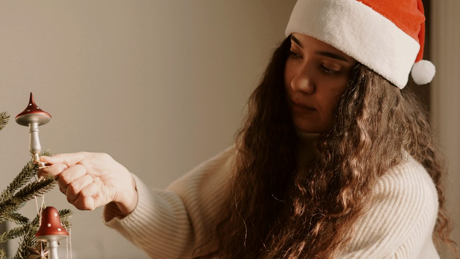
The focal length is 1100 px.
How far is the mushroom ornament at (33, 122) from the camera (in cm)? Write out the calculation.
Endpoints: (31, 92), (40, 168)
Real size: about 11.6 cm
Size in the image = sqrt((40 - 31)^2 + (168 - 92)^2) = 77 px
Depth = focal length * real size / size in the image = 1100 * 11.6 / 77 = 165.7 cm
